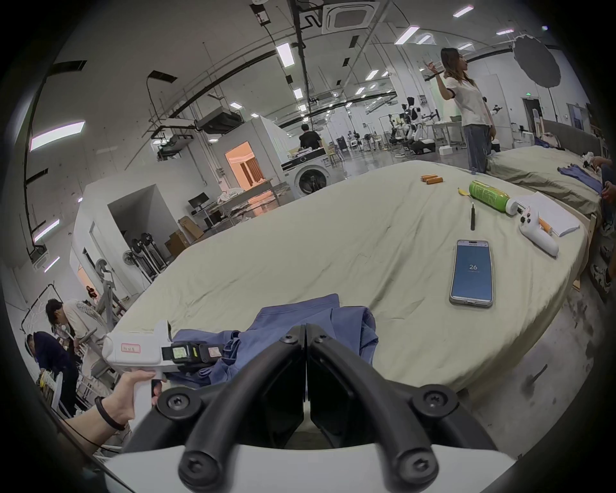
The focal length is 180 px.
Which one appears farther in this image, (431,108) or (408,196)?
(431,108)

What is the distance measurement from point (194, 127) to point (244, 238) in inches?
265.39

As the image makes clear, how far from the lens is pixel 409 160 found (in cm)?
371.3

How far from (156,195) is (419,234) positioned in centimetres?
668.5

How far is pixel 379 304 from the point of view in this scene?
0.905 feet

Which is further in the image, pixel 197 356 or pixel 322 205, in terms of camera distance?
pixel 322 205

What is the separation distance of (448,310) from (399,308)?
3.07 inches

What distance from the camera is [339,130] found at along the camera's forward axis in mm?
7251

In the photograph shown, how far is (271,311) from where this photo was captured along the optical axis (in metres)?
0.36

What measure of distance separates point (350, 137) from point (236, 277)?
876.4 cm

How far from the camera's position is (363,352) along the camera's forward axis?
214mm

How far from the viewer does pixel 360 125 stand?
6990 mm

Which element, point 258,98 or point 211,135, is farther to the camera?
point 258,98

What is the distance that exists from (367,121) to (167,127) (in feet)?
25.91

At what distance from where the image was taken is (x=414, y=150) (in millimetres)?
3756

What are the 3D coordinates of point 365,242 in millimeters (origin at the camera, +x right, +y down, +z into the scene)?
(146, -12, 449)

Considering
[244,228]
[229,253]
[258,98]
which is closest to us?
[229,253]

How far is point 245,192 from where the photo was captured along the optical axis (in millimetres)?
2228

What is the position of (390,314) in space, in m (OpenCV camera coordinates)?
(0.127, 0.103, 0.250)

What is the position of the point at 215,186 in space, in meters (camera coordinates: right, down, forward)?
(-3.593, -2.346, 6.263)

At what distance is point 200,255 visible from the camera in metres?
1.00

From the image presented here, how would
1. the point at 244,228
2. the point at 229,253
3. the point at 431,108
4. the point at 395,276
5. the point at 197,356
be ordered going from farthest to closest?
the point at 431,108
the point at 244,228
the point at 229,253
the point at 395,276
the point at 197,356

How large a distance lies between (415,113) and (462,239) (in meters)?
5.09
